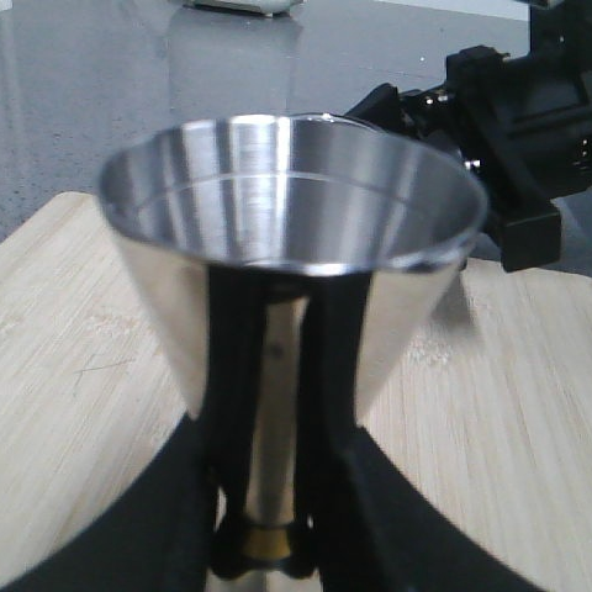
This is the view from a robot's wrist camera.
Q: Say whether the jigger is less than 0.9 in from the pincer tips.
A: No
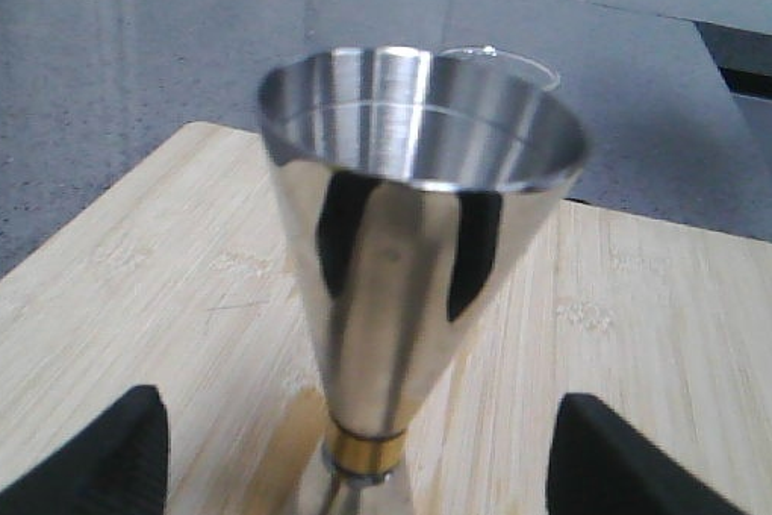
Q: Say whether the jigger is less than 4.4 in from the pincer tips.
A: Yes
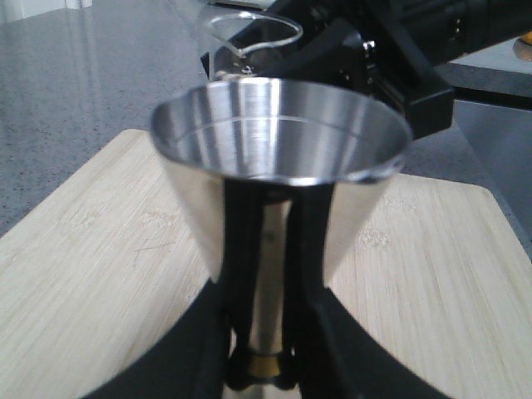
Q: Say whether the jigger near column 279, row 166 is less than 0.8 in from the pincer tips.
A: No
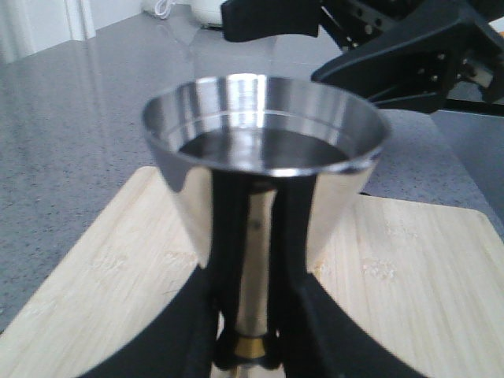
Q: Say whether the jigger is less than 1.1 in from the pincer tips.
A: No
